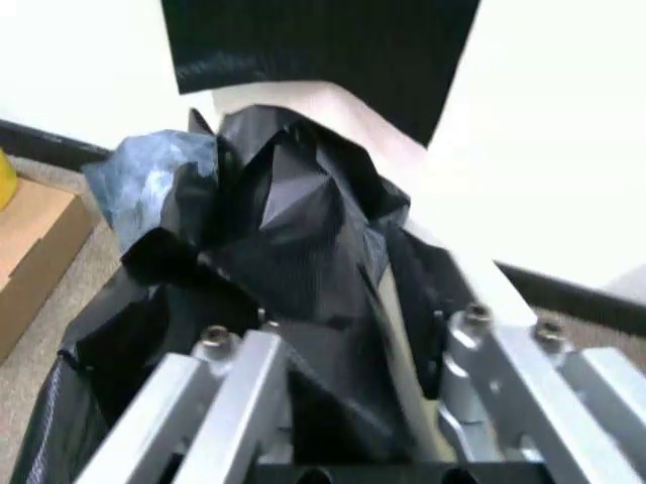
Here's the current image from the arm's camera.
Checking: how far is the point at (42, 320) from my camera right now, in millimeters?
431 millimeters
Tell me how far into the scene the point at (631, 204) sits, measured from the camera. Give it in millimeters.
382 millimeters
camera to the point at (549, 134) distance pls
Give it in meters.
0.363 meters
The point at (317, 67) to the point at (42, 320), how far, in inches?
17.1 inches
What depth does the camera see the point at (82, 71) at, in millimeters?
488 millimeters
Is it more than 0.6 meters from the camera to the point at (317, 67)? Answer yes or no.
no
